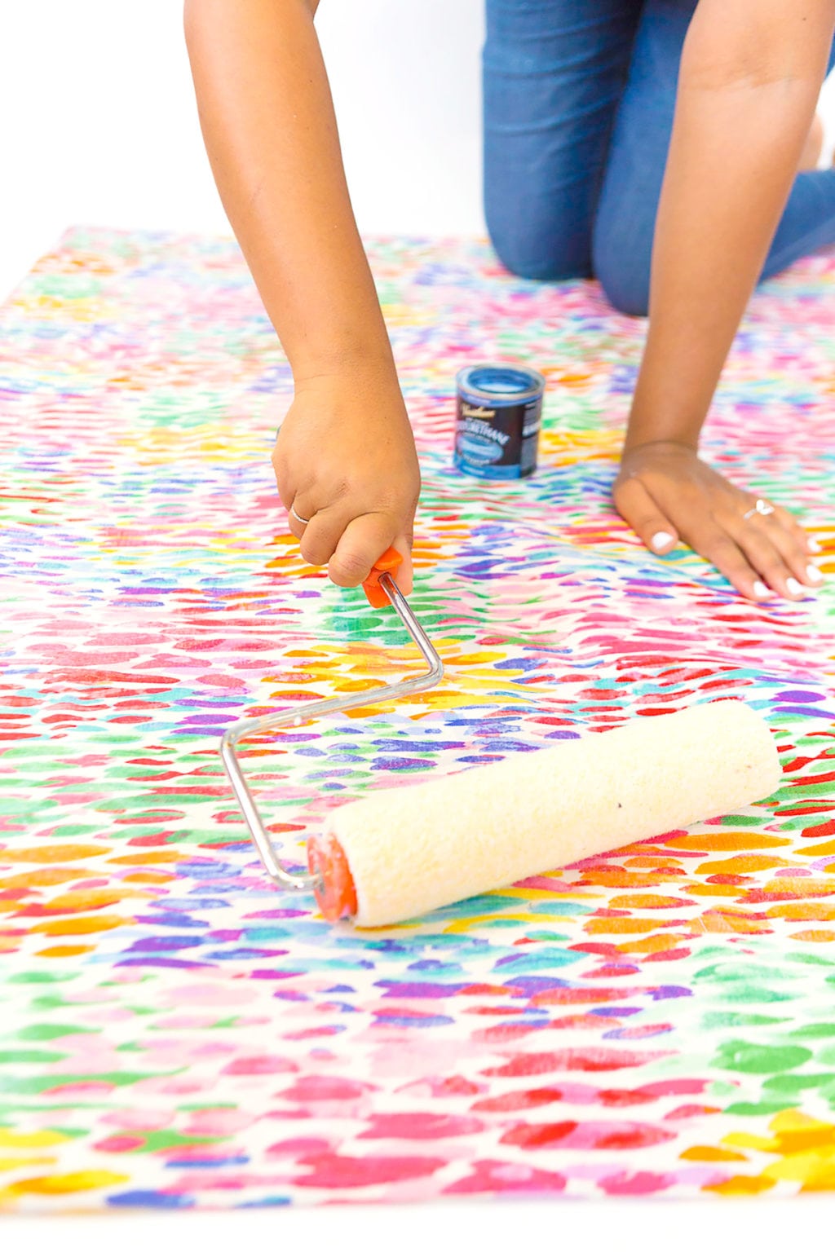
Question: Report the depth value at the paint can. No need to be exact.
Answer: In this image, the depth of the paint can is roughly 1.46 metres.

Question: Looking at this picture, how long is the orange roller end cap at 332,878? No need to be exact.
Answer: Taking its longest dimension, the orange roller end cap at 332,878 measures about 0.05 metres.

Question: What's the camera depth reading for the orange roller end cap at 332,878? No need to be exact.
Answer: From where the picture was taken, the orange roller end cap at 332,878 is about 1.01 metres away.

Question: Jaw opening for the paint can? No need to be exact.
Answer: From the image, the width of the paint can is estimated at 0.09 metres.

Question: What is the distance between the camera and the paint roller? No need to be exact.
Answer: Relative to the camera, the paint roller sits at a depth of 1.04 metres.

